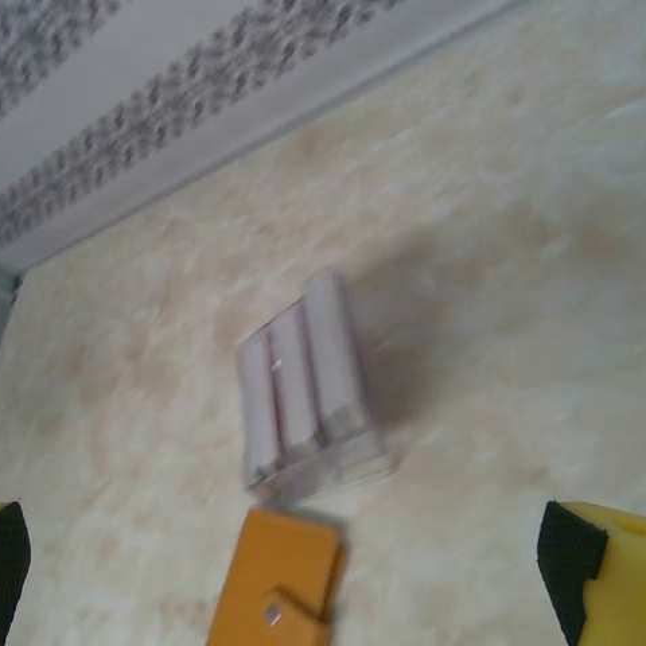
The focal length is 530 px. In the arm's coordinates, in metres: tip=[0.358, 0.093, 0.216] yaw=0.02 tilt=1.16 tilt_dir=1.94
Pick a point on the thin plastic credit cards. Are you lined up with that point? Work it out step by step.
Thin plastic credit cards: pixel (302, 384)
Where the gripper would land if it went straight down: (576, 612)
Error right in the picture ≈ -0.089 m
Error up in the picture ≈ 0.111 m
Picture right, in the arm's axes = (cos(yaw), sin(yaw)) = (cos(0.02), sin(0.02)) = (1.000, 0.020)
Picture up, in the arm's axes = (-sin(yaw), cos(yaw)) = (-0.020, 1.000)
Move = error right × picture right + error up × picture up = -0.089 × (1.000, 0.020) + 0.111 × (-0.020, 1.000) = (-0.091, 0.109) m
Goal = tip + move = (0.358, 0.093) + (-0.091, 0.109) = (0.267, 0.202) m
Distance to move = √((-0.091)² + 0.109²) = 0.142 m
Lined up (within 0.02 m)? 0.142 ≥ 0.02, so no
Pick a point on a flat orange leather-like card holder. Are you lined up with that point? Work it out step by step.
Flat orange leather-like card holder: pixel (284, 582)
Where the gripper would land if it went straight down: (576, 612)
Error right in the picture ≈ -0.148 m
Error up in the picture ≈ 0.025 m
Picture right, in the arm's axes = (cos(yaw), sin(yaw)) = (cos(0.02), sin(0.02)) = (1.000, 0.020)
Picture up, in the arm's axes = (-sin(yaw), cos(yaw)) = (-0.020, 1.000)
Move = error right × picture right + error up × picture up = -0.148 × (1.000, 0.020) + 0.025 × (-0.020, 1.000) = (-0.148, 0.022) m
Goal = tip + move = (0.358, 0.093) + (-0.148, 0.022) = (0.210, 0.115) m
Distance to move = √((-0.148)² + 0.022²) = 0.150 m
Lined up (within 0.02 m)? 0.150 ≥ 0.02, so no
